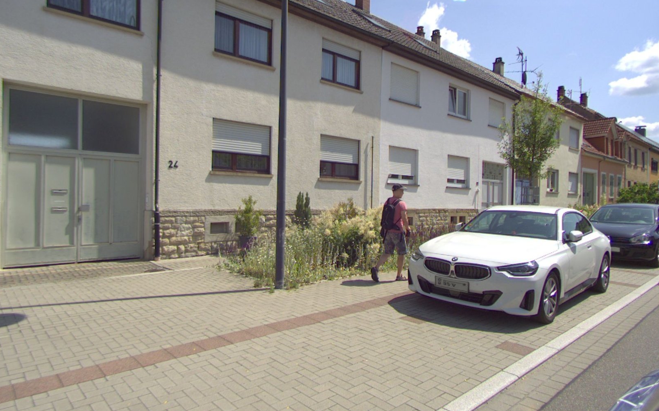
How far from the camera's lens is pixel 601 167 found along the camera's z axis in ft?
101

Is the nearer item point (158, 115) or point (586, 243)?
point (586, 243)

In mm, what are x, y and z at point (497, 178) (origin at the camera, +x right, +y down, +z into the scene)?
(8144, -1268, 20395)

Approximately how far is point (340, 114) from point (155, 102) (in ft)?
19.2

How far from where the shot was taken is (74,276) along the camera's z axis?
714 centimetres

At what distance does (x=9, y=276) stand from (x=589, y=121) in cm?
3793

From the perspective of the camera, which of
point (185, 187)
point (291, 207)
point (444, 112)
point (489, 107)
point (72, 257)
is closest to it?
point (72, 257)

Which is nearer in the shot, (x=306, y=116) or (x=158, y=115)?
(x=158, y=115)

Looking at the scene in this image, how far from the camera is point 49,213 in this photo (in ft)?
26.0

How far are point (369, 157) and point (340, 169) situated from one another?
1.07 meters

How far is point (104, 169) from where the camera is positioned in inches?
339

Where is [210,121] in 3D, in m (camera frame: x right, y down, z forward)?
(-2.97, -2.02, 9.97)

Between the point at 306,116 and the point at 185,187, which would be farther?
the point at 306,116

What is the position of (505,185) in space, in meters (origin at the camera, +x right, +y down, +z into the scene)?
(8.79, -0.96, 21.01)

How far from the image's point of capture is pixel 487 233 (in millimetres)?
6204

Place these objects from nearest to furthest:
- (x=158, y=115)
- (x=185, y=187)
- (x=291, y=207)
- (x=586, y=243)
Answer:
(x=586, y=243) → (x=158, y=115) → (x=185, y=187) → (x=291, y=207)

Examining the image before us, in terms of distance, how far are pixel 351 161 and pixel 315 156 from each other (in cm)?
159

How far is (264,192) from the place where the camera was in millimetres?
11098

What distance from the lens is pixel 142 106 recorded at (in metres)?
9.08

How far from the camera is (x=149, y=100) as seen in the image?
8956 mm

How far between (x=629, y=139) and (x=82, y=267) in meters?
41.5

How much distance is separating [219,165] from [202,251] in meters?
2.16

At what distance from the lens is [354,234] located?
28.5 feet
